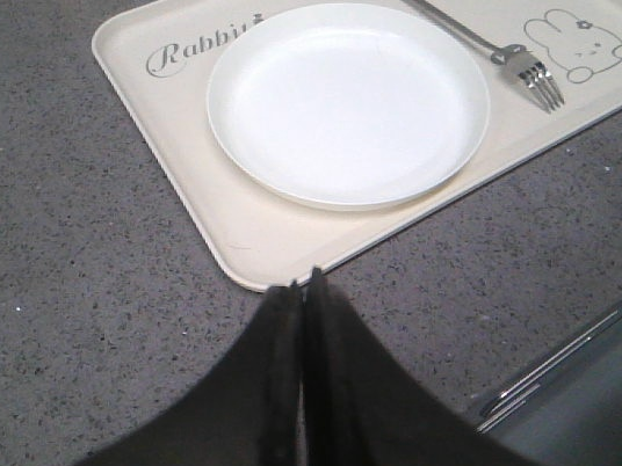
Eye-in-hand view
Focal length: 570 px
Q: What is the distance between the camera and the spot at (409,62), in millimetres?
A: 404
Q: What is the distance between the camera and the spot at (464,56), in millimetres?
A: 385
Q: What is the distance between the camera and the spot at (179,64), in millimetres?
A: 410
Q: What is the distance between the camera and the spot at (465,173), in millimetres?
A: 354
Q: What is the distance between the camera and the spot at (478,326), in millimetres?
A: 303
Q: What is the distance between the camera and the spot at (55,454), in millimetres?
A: 272
